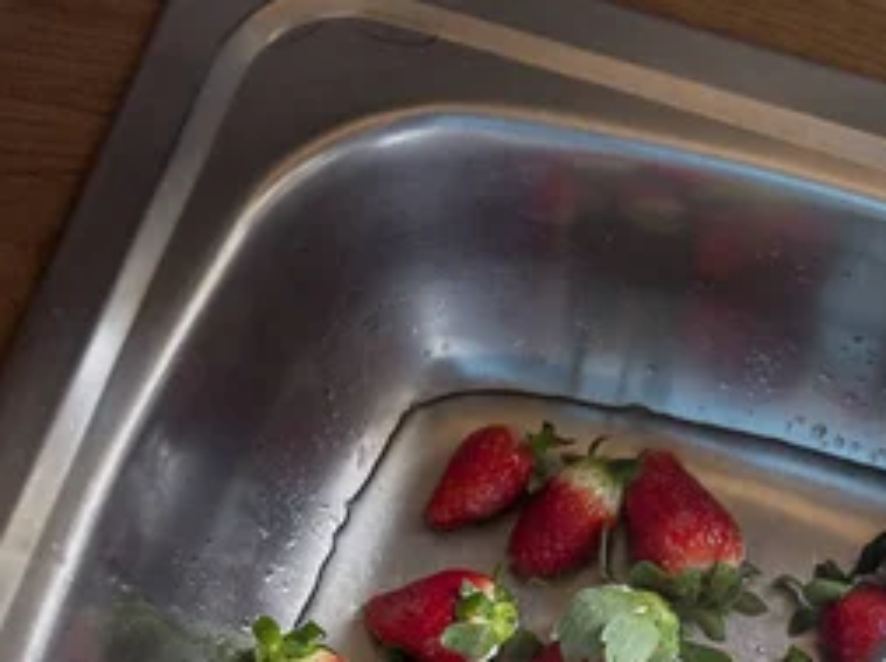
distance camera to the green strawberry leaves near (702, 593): 78 cm.
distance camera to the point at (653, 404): 80 cm.
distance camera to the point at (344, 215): 72 cm.
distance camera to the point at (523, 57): 71 cm.
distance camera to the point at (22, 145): 68 cm.
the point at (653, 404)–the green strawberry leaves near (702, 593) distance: 6 cm.
